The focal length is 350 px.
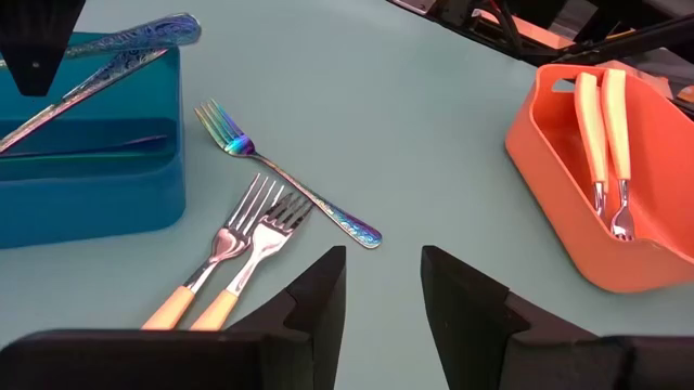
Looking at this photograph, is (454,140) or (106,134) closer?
(106,134)

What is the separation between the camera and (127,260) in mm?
217

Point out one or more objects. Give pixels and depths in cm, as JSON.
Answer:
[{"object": "iridescent fork", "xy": [288, 178], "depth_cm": 27.7}]

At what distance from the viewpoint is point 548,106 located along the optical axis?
356 mm

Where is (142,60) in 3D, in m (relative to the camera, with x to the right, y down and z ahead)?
(-0.127, -0.085, 0.214)

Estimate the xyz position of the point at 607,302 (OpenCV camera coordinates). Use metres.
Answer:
(0.205, 0.083, 0.277)

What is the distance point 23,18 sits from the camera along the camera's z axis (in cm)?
18.2

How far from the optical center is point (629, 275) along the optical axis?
0.831 feet

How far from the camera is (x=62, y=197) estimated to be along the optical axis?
0.18 m

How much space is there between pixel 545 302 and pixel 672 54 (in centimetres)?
64.6

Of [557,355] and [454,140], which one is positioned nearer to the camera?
[557,355]

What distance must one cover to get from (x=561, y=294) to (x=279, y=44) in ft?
1.18

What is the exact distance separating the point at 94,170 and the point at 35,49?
0.08m

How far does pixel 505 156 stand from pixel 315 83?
20.6 centimetres

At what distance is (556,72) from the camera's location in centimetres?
32.3

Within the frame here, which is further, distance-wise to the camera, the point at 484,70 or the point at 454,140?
the point at 484,70

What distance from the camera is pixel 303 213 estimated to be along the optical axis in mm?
258

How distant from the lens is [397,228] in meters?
0.28
